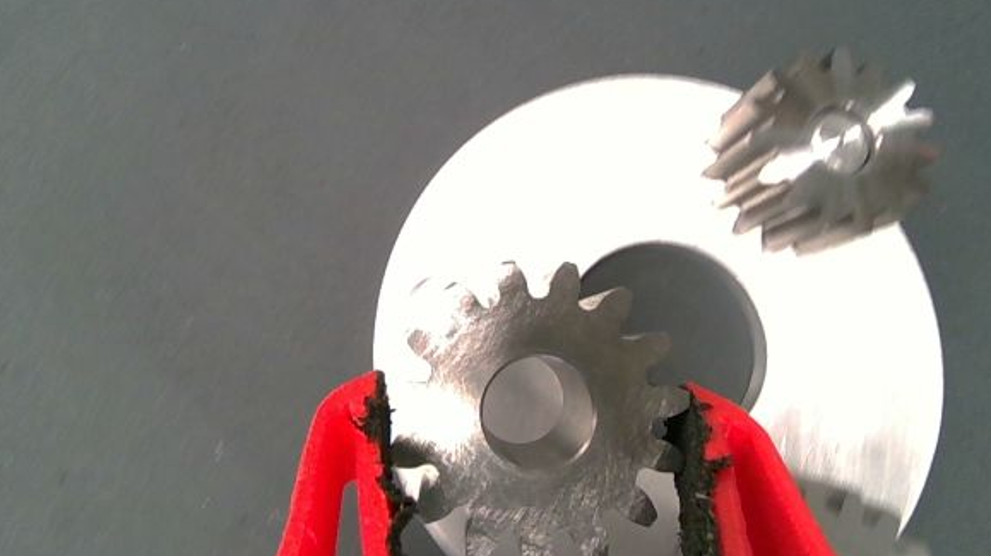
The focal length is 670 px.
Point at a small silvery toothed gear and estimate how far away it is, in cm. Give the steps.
Position in the image: (820, 161)
Edge pixels: (781, 68), (860, 233)
Span in the image = √((860 - 781)² + (233 - 68)²) = 183 px
Actual span ≈ 3.9 cm
Distance from the camera = focal length · actual span / span in the image = 670 · 3.9 / 183 = 14.3 cm
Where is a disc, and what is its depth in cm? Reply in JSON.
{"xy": [584, 173], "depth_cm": 16.4}
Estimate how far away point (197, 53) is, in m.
0.173
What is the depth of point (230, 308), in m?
0.161
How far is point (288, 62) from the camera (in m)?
0.174
